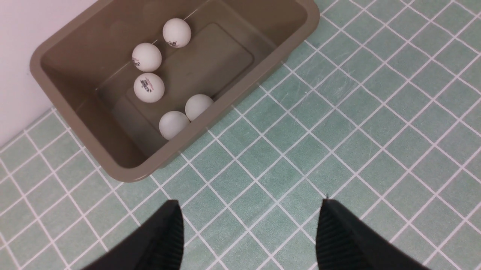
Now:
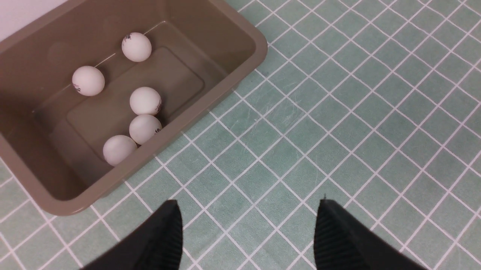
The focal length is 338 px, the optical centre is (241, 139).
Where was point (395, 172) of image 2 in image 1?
[456, 143]
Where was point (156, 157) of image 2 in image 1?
[209, 130]
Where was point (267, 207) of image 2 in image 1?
[318, 179]
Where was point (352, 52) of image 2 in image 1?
[409, 18]
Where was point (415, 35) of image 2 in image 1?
out of view
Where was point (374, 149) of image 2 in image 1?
[433, 119]
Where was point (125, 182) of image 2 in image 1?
[181, 154]
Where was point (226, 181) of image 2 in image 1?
[277, 153]
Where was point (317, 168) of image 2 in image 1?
[371, 140]
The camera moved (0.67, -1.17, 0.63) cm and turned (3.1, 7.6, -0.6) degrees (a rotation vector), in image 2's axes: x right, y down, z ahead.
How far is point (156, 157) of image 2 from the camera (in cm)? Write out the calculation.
In image 1: (209, 130)
Lens distortion: small
With the camera's turn undone = (209, 130) rotated by (-3.1, -7.6, 0.6) degrees = (163, 148)
Shift in y = 148 - 157 = -9 px, too small to triangulate
Estimated depth ≈ 44.2 cm
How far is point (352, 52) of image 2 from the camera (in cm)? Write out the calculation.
In image 1: (409, 18)
Lens distortion: small
With the camera's turn undone = (409, 18) rotated by (-3.1, -7.6, 0.6) degrees = (355, 46)
Shift in y = 46 - 52 = -6 px, too small to triangulate
Estimated depth ≈ 51.7 cm
